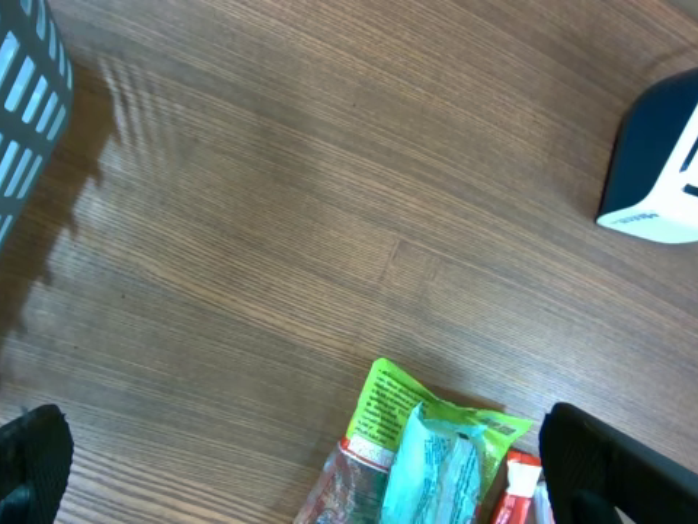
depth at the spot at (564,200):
40.0 cm.
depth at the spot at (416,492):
31.8 cm.
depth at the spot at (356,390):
35.5 cm.
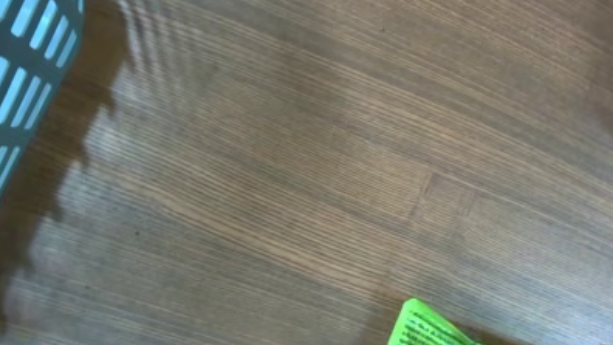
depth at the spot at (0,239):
31.5 cm.
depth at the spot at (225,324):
33.1 cm.
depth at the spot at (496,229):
35.8 cm.
